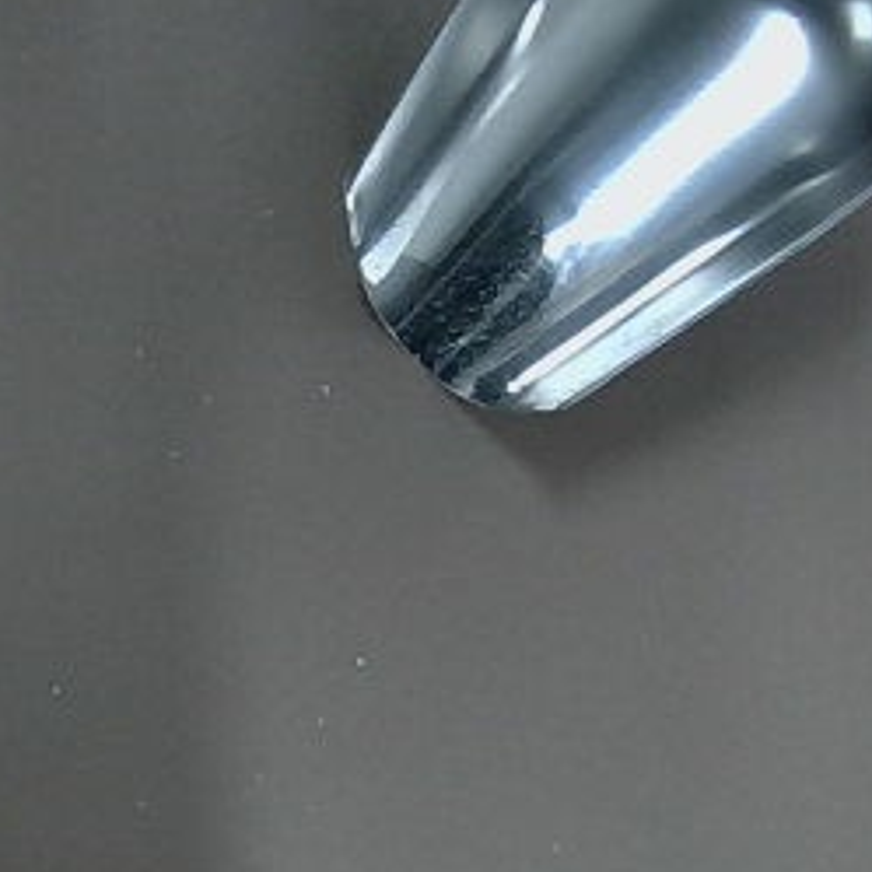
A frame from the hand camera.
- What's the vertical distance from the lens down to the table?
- 37.2 centimeters
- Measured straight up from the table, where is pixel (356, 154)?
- 0.0 centimeters
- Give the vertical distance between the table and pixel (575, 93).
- 2.4 centimeters
